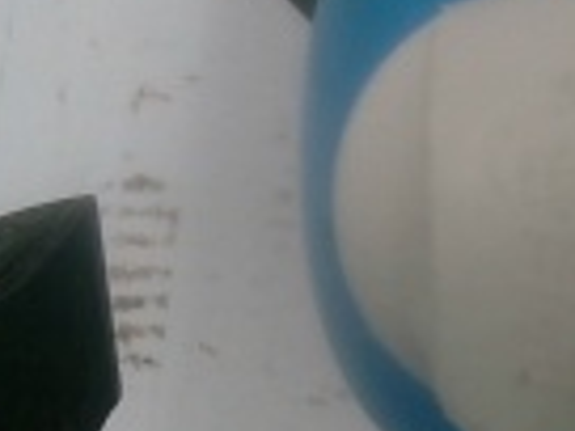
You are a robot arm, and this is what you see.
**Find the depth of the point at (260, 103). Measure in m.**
0.356 m.

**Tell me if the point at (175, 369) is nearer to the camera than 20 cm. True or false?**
False.

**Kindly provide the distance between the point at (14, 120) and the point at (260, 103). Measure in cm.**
Around 9.7 cm, point to point.

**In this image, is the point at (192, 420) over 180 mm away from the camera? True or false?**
True.

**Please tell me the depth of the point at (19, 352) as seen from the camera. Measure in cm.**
It's 8.5 cm away.

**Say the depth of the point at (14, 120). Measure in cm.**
I'd estimate 37.7 cm.

